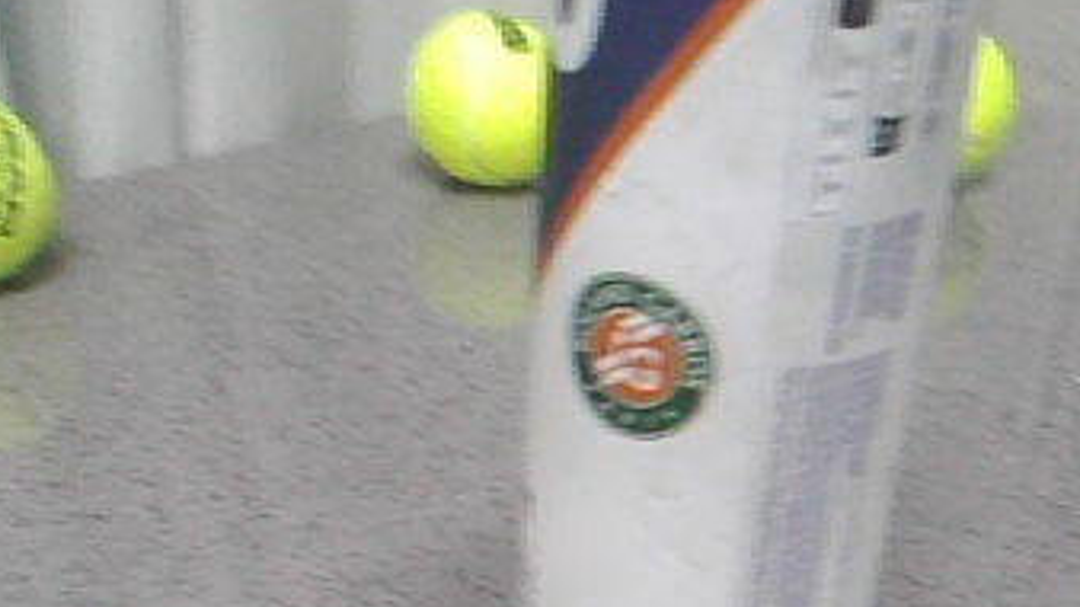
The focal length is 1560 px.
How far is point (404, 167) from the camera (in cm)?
65.4
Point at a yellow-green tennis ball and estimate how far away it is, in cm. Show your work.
Position in the image: (487, 62)
Edge pixels: (479, 11), (479, 183)
Apparent size = 183 − 11 = 172 px
Physical size ≈ 6.5 cm
Distance = focal length × physical size ÷ apparent size = 1560 × 6.5 ÷ 172 = 59.0 cm
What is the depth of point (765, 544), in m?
0.284
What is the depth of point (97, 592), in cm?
40.0
